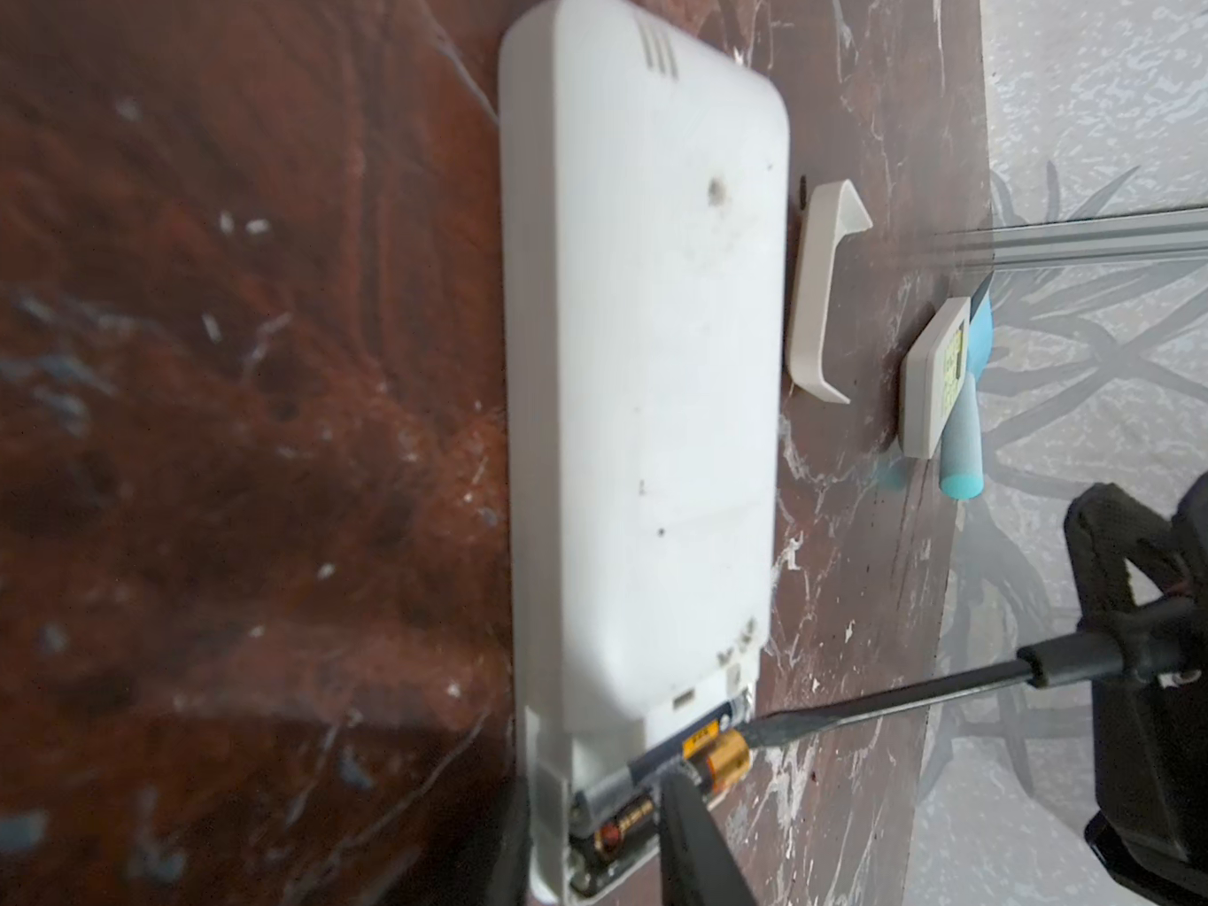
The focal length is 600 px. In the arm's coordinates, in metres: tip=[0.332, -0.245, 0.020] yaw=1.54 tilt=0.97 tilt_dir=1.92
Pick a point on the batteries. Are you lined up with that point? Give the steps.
Batteries: at (718, 760)
Going straight down, the gripper lands at: (588, 814)
Error right in the picture ≈ 0.027 m
Error up in the picture ≈ -0.002 m
Picture right, in the arm's axes = (cos(yaw), sin(yaw)) = (cos(1.54), sin(1.54)) = (0.031, 1.000)
Picture up, in the arm's axes = (-sin(yaw), cos(yaw)) = (-1.000, 0.031)
Move = error right × picture right + error up × picture up = 0.027 × (0.031, 1.000) + (-0.002) × (-1.000, 0.031) = (0.003, 0.027) m
Goal = tip + move = (0.332, -0.245) + (0.003, 0.027) = (0.335, -0.218) m
Length of the move = √(0.003² + 0.027²) = 0.027 m
Lined up (within 0.02 m)? 0.027 ≥ 0.02, so no
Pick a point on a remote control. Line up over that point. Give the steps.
Remote control: at (639, 382)
Going straight down, the gripper lands at: (588, 814)
Error right in the picture ≈ 0.005 m
Error up in the picture ≈ 0.063 m
Picture right, in the arm's axes = (cos(yaw), sin(yaw)) = (cos(1.54), sin(1.54)) = (0.031, 1.000)
Picture up, in the arm's axes = (-sin(yaw), cos(yaw)) = (-1.000, 0.031)
Move = error right × picture right + error up × picture up = 0.005 × (0.031, 1.000) + 0.063 × (-1.000, 0.031) = (-0.063, 0.007) m
Goal = tip + move = (0.332, -0.245) + (-0.063, 0.007) = (0.269, -0.238) m
Length of the move = √((-0.063)² + 0.007²) = 0.063 m
Already lined up (within 0.02 m)? 0.063 ≥ 0.02, so no
